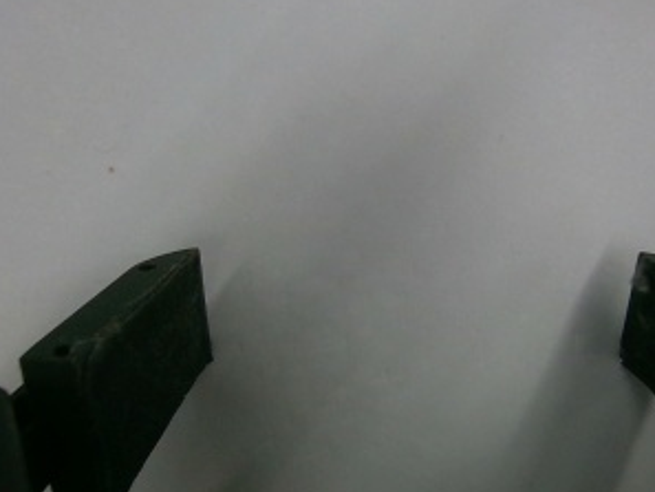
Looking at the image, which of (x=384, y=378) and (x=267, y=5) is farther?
(x=267, y=5)

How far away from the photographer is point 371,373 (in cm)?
9.7

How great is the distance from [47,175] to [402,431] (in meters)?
0.097

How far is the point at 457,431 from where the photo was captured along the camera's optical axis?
0.093m

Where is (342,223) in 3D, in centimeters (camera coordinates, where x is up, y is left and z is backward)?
(0.5, -0.4, -10.6)

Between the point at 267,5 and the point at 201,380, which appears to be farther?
the point at 267,5

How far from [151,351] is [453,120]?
8.1cm

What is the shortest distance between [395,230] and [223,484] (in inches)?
2.41

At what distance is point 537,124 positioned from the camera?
10.9 cm

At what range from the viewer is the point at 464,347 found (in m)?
0.097

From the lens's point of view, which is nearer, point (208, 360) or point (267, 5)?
point (208, 360)

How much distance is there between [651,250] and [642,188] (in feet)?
0.048

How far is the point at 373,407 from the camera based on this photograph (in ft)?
0.313

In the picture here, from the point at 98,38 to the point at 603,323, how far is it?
5.41 inches

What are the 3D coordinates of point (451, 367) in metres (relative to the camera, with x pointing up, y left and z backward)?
(-0.025, -0.025, -0.096)

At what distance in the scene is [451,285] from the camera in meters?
0.100

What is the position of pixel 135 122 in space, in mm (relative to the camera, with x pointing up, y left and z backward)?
(29, 45, -118)

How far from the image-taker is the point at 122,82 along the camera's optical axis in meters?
0.121

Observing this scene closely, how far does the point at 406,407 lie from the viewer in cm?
9.5

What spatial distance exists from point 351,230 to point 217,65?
0.054 meters

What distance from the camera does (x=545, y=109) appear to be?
0.109m
